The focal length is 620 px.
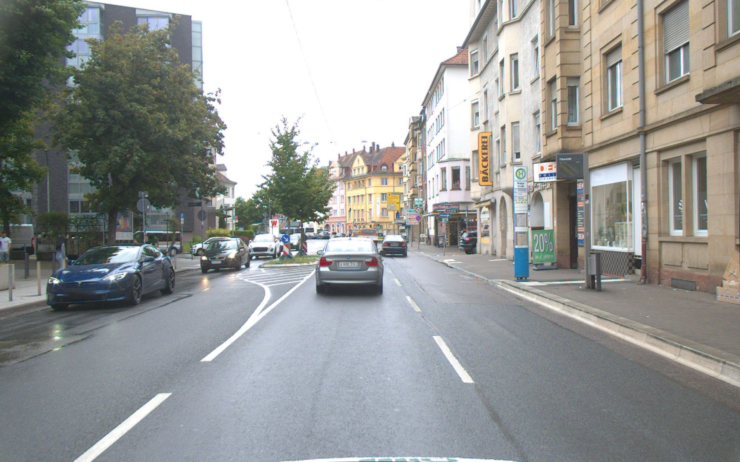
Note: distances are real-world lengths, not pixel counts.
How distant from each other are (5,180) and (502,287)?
31.5m

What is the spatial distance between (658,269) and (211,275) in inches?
674

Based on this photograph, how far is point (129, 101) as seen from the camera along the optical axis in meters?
29.0

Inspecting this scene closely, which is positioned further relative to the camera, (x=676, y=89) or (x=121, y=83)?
(x=121, y=83)

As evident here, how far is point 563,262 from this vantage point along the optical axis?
2474 centimetres

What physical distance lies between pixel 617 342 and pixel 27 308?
13.7 meters

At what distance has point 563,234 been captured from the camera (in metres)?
24.8

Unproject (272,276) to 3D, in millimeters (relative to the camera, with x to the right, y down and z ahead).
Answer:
(-3928, 1768, 23538)

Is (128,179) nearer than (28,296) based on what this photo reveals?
No

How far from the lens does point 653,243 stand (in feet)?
54.5

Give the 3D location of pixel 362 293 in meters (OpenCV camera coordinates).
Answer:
(-0.35, 1.58, 15.54)

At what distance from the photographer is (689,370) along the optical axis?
25.0ft

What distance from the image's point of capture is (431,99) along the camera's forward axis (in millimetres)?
69757

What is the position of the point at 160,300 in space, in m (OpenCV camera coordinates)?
(-5.48, 1.77, 15.81)

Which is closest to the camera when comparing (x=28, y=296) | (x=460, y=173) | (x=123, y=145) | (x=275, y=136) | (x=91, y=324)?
(x=91, y=324)

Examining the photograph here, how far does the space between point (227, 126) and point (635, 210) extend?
1005 inches

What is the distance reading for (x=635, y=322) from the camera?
1038 cm

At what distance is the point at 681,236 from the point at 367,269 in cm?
769

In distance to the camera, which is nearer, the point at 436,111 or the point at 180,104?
the point at 180,104

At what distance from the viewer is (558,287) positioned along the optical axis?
1658 cm

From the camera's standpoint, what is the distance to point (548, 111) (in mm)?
23528

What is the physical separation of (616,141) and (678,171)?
2.82m

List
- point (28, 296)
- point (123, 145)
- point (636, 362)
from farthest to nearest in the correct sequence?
point (123, 145), point (28, 296), point (636, 362)
